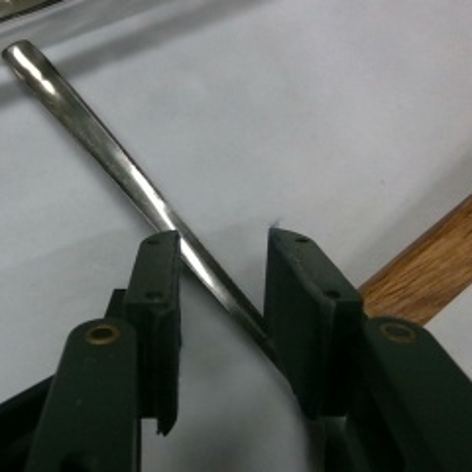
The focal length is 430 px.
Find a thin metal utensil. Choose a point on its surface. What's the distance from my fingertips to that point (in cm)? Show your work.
Where the fingertips would meet: at (224, 264), depth ≈ 11.4 cm
Thin metal utensil: at (34, 69), depth ≈ 12.4 cm
Forward = object depth − fingertip depth = 12.4 − 11.4 = 1.0 cm
Right of the fingertips ≈ -5.4 cm
Down from the fingertips ≈ -5.6 cm
Total distance = √(forward² + right² + down²) = √(1.0² + (-5.4)² + (-5.6)²) = 7.8 cm
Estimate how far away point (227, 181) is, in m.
0.118
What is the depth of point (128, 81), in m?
0.125
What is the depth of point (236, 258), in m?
0.113
